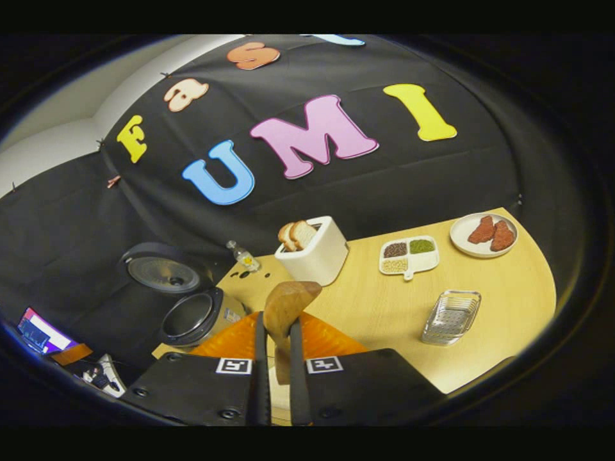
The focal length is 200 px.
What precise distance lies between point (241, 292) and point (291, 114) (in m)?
0.772

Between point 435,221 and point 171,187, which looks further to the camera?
point 171,187

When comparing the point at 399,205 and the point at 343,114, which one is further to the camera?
the point at 399,205

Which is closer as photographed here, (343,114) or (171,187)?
(343,114)

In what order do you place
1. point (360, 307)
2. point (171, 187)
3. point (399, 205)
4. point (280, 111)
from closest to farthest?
point (360, 307), point (280, 111), point (399, 205), point (171, 187)

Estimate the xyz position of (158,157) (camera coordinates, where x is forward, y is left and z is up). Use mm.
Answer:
(651, 687, 430)

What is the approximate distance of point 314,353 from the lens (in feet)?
0.262

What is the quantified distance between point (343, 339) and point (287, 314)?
0.136ft

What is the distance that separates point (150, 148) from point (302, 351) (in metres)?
1.067

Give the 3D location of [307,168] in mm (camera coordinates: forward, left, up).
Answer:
(621, -6, 238)

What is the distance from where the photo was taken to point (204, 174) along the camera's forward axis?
0.699 meters

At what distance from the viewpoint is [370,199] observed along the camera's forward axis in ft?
2.086

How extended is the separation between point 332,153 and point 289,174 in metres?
0.173

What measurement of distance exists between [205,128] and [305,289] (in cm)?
77.6

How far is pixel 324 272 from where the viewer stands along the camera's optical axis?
50.6 centimetres

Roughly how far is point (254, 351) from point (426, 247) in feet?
1.677

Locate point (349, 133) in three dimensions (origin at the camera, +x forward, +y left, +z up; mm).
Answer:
(513, -144, 341)

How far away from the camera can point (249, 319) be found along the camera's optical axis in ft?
0.389

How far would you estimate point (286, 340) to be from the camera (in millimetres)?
109

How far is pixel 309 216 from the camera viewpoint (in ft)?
2.397

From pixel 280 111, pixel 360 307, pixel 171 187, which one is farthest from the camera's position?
pixel 171 187

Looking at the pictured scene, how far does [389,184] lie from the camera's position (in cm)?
58.5

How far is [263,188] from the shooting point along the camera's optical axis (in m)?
0.700
